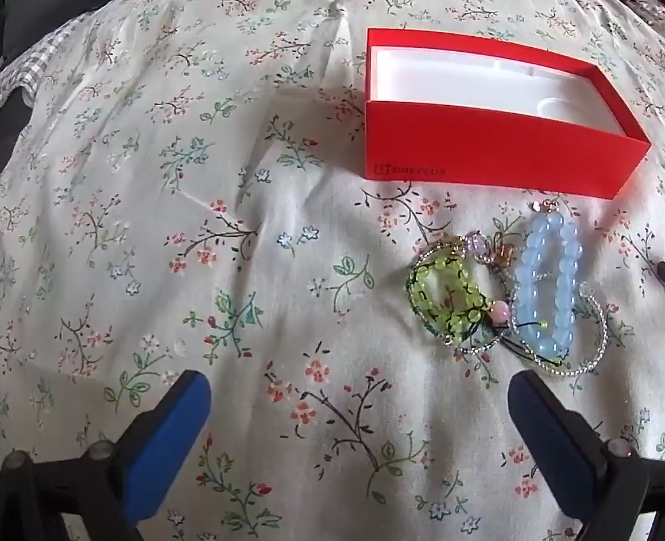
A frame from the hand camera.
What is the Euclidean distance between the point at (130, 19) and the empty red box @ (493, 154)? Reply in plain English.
Measured point to point, the point at (130, 19) and the empty red box @ (493, 154) are 54.1 centimetres apart.

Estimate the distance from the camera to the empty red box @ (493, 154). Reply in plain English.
In this image, the depth of the empty red box @ (493, 154) is roughly 17.4 centimetres.

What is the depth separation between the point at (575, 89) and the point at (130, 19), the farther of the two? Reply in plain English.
The depth gap between the point at (575, 89) and the farther point at (130, 19) is 18.0 centimetres.

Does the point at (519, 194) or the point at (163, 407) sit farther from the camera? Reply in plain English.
Between the point at (519, 194) and the point at (163, 407), the greater distance from the camera belongs to the point at (519, 194).

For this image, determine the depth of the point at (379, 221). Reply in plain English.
In camera coordinates, the point at (379, 221) has a depth of 18.9 centimetres.

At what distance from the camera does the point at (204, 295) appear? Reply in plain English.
As far as I can tell, the point at (204, 295) is 17.9 centimetres from the camera.

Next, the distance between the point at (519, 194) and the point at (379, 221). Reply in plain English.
Measured point to point, the point at (519, 194) and the point at (379, 221) are 9.1 centimetres apart.

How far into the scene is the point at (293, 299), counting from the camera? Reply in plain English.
The distance between the camera and the point at (293, 299) comes out to 17.6 centimetres.

